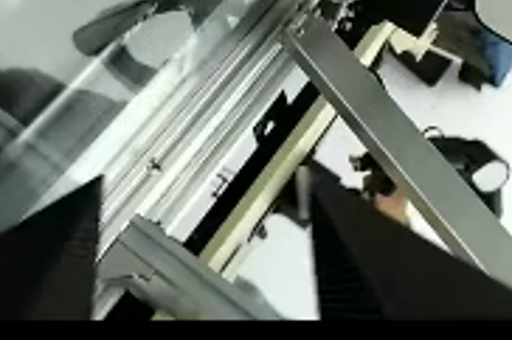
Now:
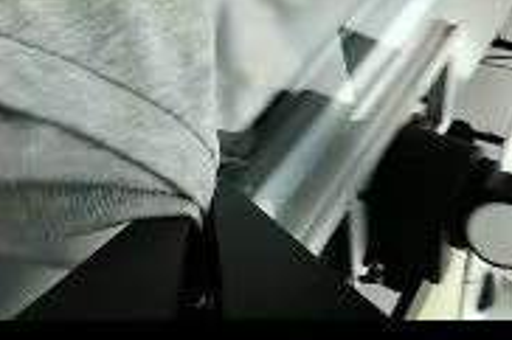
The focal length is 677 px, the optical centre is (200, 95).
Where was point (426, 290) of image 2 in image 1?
[363, 44]
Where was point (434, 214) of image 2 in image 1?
out of view
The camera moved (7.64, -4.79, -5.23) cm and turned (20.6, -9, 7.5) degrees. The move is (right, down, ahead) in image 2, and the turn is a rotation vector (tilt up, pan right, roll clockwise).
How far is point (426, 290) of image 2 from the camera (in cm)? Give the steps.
In image 1: (363, 44)
Lens distortion: small
Without the rotation = (363, 44) rotated by (-20.6, 9, -7.5) degrees = (497, 266)
Parallax in x = 497 − 426 = 71 px
Pixels from centre = 497 − 200 = 297 px
Depth = (focal length × move right − pixels from centre × move ahead) ÷ parallax = (677 × 7.64 − 297 × (-5.23)) ÷ 71 = (5172.28 − (-1553.31)) ÷ 71 = 6725.59 ÷ 71 = 94.7 cm
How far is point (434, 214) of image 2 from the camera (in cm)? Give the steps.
In image 1: out of view, so can't triangulate
Estimated depth ≈ 56.4 cm
